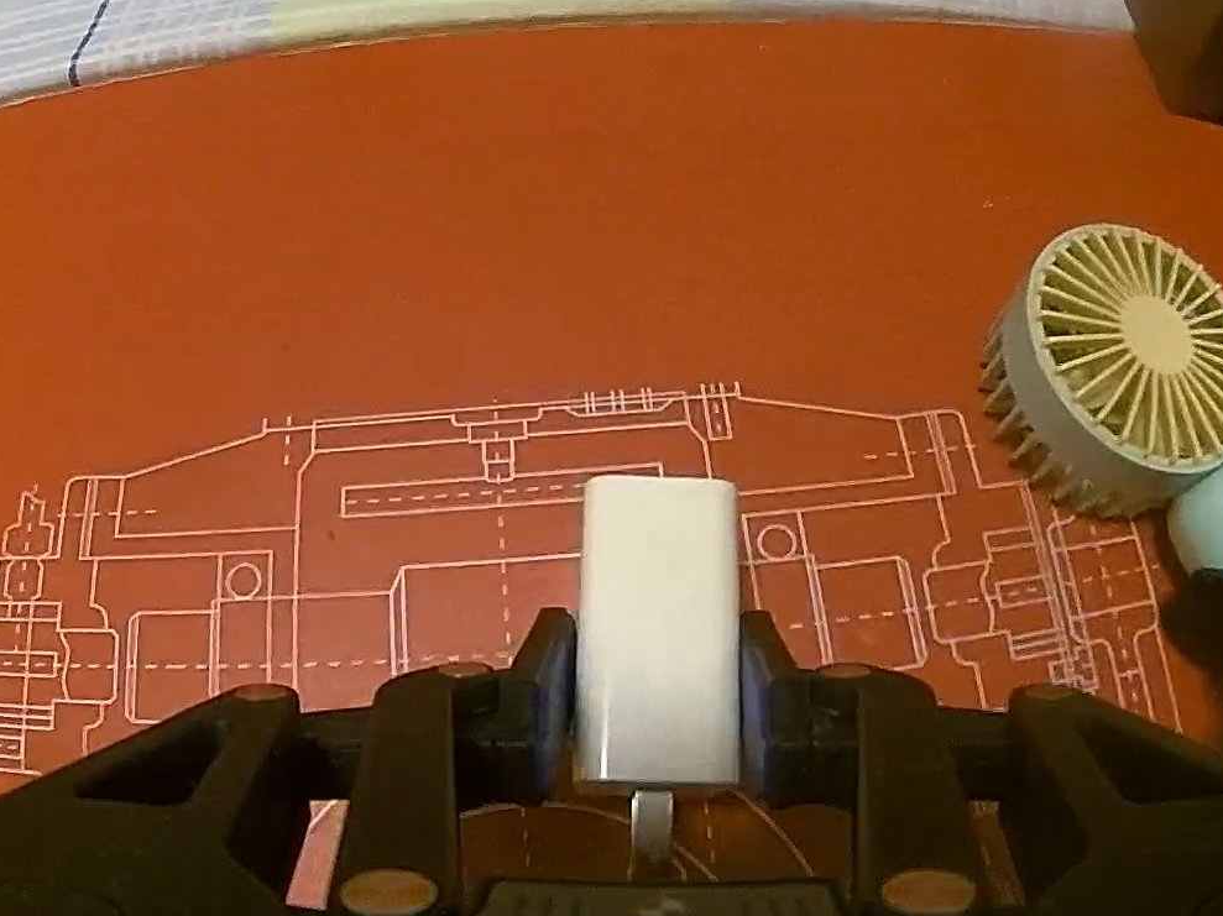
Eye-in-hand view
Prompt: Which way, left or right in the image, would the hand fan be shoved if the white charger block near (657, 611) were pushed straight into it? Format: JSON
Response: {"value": "right"}

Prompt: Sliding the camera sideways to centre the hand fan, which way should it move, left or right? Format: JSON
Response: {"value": "right"}

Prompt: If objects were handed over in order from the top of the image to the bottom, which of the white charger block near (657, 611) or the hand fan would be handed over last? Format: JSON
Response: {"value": "the white charger block"}

